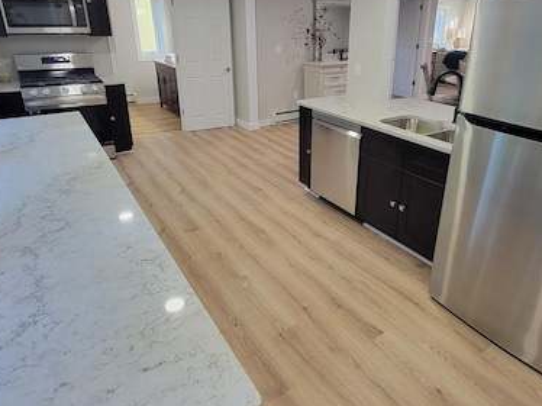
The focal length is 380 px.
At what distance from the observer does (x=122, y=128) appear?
462 cm

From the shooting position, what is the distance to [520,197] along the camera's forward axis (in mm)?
1612

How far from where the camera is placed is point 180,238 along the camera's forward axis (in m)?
2.98

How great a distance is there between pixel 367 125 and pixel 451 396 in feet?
5.46

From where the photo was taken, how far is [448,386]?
177 cm

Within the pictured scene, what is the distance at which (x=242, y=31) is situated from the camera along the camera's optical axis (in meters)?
5.12

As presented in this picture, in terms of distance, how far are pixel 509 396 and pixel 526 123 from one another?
1.22 metres

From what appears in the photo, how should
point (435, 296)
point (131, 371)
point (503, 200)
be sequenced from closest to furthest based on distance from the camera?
point (131, 371)
point (503, 200)
point (435, 296)

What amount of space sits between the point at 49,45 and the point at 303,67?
333 cm

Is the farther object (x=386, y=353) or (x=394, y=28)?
(x=394, y=28)

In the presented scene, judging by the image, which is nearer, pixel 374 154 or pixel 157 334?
pixel 157 334

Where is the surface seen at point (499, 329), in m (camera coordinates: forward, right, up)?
(1.89, 1.16, -0.63)

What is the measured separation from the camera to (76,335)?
3.21 feet

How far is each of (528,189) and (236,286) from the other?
5.60 ft

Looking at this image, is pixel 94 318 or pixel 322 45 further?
pixel 322 45

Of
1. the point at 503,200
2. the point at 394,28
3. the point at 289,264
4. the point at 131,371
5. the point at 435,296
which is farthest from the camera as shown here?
the point at 394,28

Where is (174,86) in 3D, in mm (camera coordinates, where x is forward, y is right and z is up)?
(5965, -1497, 1882)

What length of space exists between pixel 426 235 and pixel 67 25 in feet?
14.3

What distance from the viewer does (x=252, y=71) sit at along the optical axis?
528 cm

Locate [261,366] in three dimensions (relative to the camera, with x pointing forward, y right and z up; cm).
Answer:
(193, -3, -78)

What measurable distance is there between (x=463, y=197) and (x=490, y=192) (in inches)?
6.3

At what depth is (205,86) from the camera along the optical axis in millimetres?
5391

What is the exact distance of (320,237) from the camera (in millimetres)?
2944
